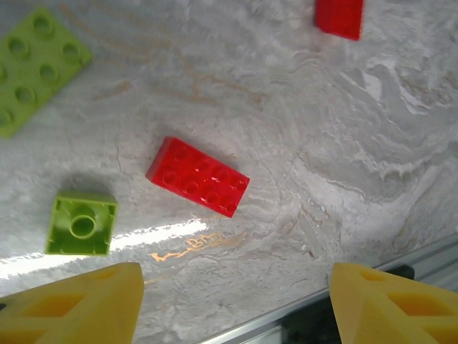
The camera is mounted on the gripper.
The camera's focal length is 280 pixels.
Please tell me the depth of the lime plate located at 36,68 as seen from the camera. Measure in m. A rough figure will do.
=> In camera coordinates, the lime plate located at 36,68 has a depth of 0.14m.
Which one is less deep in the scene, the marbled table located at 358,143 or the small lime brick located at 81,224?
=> Of the marbled table located at 358,143 and the small lime brick located at 81,224, the shallower in depth is the small lime brick.
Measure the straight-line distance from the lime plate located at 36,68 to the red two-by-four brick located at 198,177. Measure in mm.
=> The real-world distance between the lime plate located at 36,68 and the red two-by-four brick located at 198,177 is approximately 105mm.
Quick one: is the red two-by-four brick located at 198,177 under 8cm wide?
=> Yes
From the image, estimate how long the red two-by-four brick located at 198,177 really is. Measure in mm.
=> The span of the red two-by-four brick located at 198,177 along its longest direction is 65mm.
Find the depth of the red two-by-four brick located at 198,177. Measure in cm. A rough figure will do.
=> Along the camera's viewing axis, the red two-by-four brick located at 198,177 is 18cm out.
